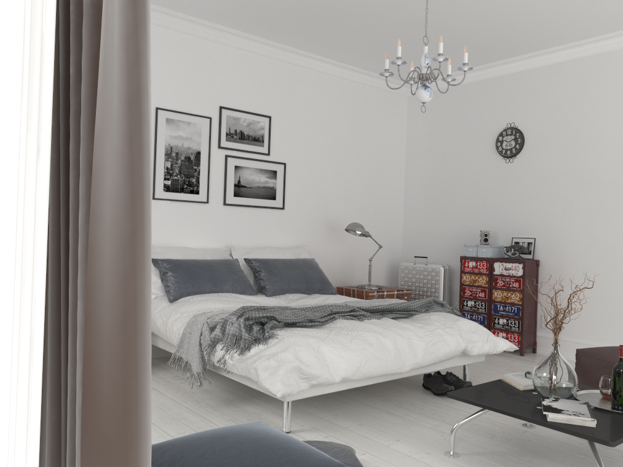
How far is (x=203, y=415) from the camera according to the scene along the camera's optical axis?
327cm

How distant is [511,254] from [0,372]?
5458 mm

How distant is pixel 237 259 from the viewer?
4933 mm

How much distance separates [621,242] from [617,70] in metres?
1.56

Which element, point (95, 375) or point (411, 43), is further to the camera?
point (411, 43)

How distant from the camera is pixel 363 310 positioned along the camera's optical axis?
12.8ft

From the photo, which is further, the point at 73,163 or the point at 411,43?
the point at 411,43

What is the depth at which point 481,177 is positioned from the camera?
6.02m

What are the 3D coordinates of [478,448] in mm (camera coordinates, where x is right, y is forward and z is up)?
(885, 2898, -1142)

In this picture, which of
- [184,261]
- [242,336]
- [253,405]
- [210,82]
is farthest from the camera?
[210,82]

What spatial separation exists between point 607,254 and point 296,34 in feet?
11.6

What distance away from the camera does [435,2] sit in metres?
4.43

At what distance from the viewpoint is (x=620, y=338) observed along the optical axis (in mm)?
4873

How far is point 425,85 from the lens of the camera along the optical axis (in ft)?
11.3

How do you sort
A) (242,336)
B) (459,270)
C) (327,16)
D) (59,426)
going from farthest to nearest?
(459,270)
(327,16)
(242,336)
(59,426)

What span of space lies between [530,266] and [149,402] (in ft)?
17.0

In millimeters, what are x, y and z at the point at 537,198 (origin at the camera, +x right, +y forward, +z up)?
(2283, 5515, 358)

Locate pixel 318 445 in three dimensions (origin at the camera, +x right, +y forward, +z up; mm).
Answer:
(34, 2522, -982)

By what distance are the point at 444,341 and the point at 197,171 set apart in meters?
2.73

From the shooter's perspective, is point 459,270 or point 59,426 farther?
point 459,270

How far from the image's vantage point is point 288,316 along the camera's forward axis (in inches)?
132

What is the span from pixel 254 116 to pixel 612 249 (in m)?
3.58

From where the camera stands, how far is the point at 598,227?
5.05m
